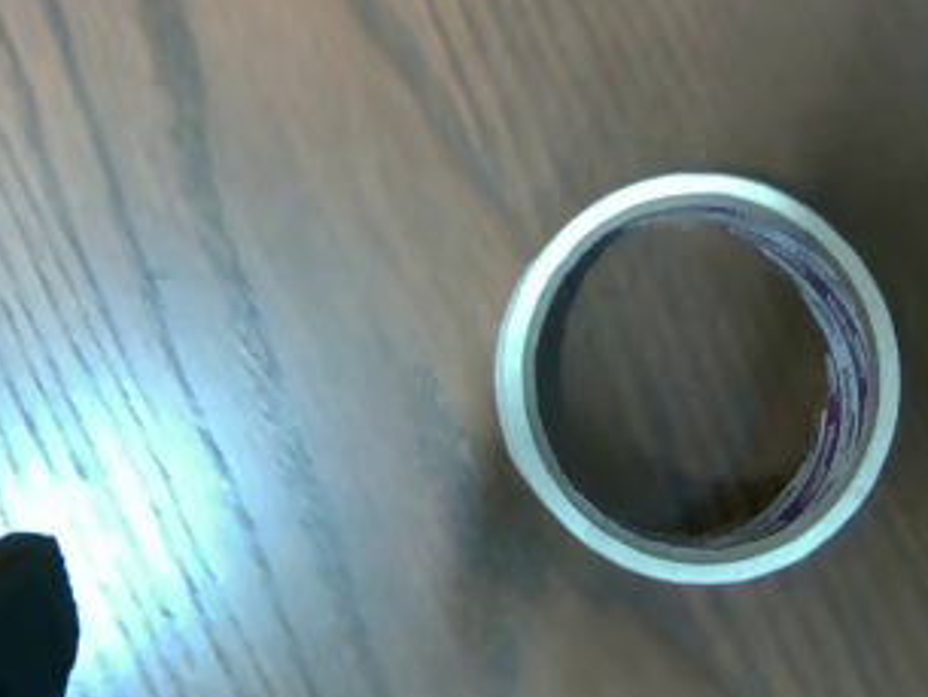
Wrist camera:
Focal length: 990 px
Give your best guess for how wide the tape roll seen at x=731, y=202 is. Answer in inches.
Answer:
4 in
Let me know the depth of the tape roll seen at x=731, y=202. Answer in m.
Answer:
0.23 m
